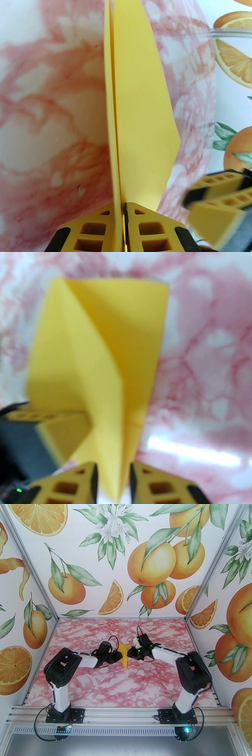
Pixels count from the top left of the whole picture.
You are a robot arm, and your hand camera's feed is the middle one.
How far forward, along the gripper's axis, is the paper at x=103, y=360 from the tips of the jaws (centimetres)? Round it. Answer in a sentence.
Measured along the approach axis, the fingertips are short of the paper at x=103, y=360 by 6 cm.
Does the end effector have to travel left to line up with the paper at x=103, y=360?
Yes.
